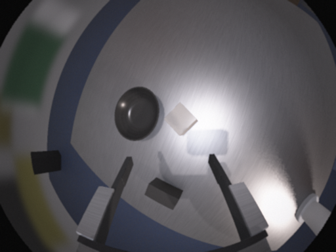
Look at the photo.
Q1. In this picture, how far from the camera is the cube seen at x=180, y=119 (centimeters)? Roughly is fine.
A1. 18cm.

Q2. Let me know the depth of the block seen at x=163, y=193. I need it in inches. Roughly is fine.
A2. 7in.

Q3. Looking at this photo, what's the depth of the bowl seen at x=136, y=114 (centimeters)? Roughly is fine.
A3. 24cm.

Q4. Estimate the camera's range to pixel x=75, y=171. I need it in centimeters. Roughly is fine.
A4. 166cm.

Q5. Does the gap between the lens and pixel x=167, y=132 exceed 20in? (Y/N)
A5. N.

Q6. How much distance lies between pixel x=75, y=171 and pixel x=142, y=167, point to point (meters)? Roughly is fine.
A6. 2.43m.

